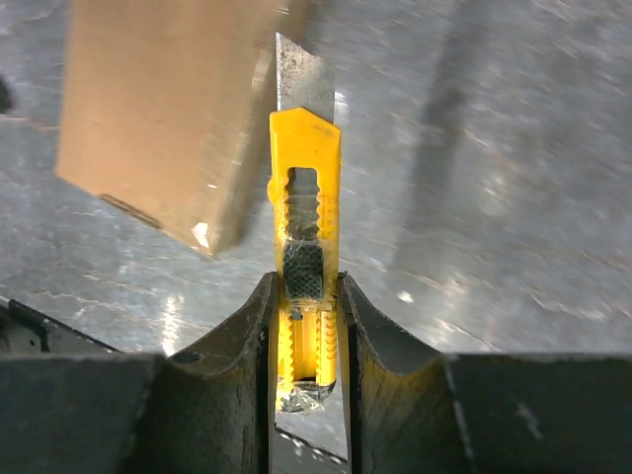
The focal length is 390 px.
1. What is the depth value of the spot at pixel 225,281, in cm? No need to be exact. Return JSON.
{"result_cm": 28}
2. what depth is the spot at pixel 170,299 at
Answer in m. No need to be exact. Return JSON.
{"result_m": 0.31}
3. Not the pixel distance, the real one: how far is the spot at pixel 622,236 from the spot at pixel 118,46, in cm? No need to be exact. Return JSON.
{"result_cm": 29}
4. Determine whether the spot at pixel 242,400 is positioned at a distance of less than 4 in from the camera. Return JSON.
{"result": true}
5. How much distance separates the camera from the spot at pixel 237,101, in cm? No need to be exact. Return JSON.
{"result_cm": 20}
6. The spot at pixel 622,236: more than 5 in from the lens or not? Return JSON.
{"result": true}
